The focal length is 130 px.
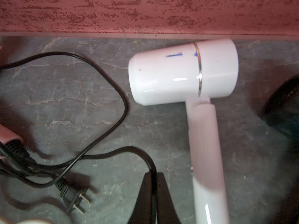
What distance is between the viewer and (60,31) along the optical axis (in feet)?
0.906

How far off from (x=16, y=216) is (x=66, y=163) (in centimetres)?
8.7

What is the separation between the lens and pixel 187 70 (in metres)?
0.133

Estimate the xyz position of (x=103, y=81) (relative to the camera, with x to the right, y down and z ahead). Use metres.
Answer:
(-0.079, -0.049, 0.220)

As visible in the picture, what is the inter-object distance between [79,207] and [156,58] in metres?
0.204

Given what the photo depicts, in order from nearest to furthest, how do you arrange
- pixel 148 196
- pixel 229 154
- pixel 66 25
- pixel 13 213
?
1. pixel 148 196
2. pixel 229 154
3. pixel 13 213
4. pixel 66 25

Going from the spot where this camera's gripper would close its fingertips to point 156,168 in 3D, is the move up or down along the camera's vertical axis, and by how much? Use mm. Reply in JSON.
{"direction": "down", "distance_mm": 22}

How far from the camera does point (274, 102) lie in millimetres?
145

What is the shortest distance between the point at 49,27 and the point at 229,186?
17.27 inches

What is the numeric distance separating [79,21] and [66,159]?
247 millimetres

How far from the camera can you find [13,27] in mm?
306

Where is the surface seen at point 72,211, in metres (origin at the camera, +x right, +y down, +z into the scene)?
(-0.101, 0.123, 0.173)

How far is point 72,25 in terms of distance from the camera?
27.4 centimetres

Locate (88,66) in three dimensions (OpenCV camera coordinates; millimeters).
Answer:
(-112, -78, 234)

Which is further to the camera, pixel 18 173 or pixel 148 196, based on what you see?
pixel 18 173

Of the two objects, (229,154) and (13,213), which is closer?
(229,154)

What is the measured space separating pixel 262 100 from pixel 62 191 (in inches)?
11.55

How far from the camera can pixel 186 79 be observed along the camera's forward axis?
13.6 centimetres

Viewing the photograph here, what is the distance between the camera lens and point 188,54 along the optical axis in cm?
13.3

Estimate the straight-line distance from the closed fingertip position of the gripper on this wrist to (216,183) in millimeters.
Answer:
73

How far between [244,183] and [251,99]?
10.8cm

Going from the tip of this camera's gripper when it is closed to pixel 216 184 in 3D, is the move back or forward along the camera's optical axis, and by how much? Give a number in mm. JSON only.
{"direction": "forward", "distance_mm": 31}

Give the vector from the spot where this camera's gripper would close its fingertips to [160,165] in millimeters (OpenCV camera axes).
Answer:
(11, 19, 74)

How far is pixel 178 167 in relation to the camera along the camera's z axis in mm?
166

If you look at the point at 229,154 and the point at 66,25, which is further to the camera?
the point at 66,25

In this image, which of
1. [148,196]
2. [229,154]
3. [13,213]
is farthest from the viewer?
[13,213]

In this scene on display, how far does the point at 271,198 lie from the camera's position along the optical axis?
0.142 meters
